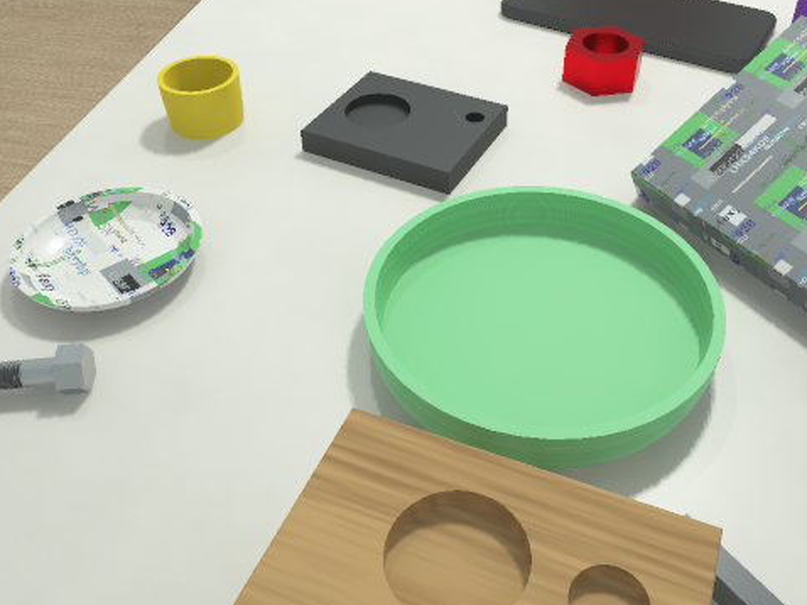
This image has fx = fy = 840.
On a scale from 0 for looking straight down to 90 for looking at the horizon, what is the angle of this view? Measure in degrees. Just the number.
46
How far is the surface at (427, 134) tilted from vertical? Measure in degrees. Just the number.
90
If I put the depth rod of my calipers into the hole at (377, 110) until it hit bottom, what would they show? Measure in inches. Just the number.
0.2
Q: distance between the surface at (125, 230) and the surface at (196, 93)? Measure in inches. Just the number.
3.1
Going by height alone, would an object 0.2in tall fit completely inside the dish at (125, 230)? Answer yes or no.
yes
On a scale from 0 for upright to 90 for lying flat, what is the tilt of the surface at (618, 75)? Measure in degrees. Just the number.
0
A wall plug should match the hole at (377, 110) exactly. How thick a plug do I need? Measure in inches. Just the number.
1.3
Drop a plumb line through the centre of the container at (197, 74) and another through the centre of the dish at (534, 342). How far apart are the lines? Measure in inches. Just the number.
8.5
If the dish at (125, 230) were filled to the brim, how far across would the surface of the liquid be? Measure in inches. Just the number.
2.7
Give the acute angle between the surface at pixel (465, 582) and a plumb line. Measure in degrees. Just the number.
90
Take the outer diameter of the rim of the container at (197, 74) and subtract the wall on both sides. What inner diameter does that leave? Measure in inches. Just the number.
1.3
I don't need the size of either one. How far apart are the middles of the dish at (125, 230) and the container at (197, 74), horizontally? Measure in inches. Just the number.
4.4
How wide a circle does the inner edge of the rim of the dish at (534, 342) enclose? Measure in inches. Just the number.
4.7
